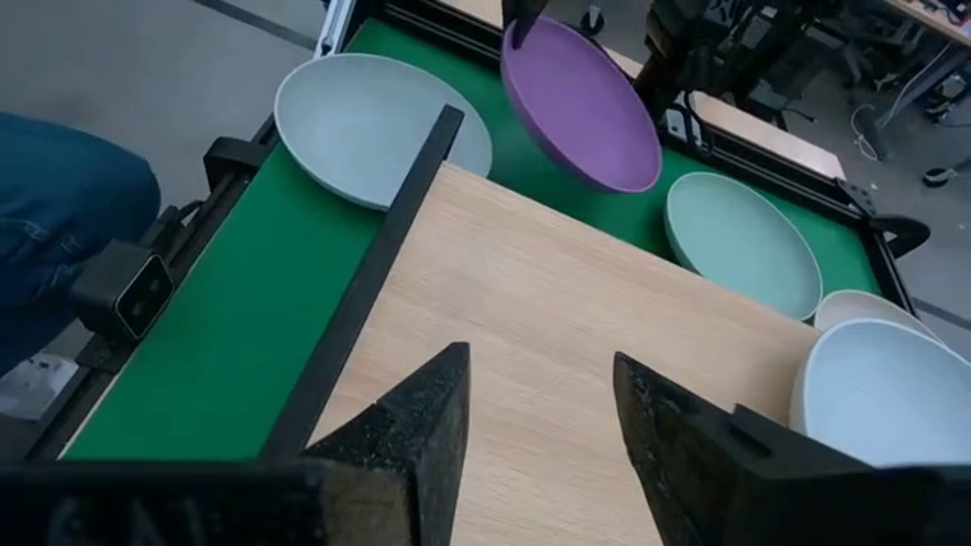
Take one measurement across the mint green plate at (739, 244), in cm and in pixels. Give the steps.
Physical size ≈ 19.3 cm
Edges: (666, 200), (821, 283)
Size in pixels = sqrt((821 - 666)^2 + (283 - 200)^2) = 176 px
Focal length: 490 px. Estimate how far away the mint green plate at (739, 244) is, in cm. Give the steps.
Depth = focal length * physical size / size in pixels = 490 * 19.3 / 176 = 53.7 cm
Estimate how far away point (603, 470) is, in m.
0.203
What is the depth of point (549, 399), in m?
0.212
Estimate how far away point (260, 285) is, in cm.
35.0
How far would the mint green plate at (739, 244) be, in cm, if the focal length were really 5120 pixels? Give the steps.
Depth = focal length * physical size / size in pixels = 5120 * 19.3 / 176 = 561.5 cm
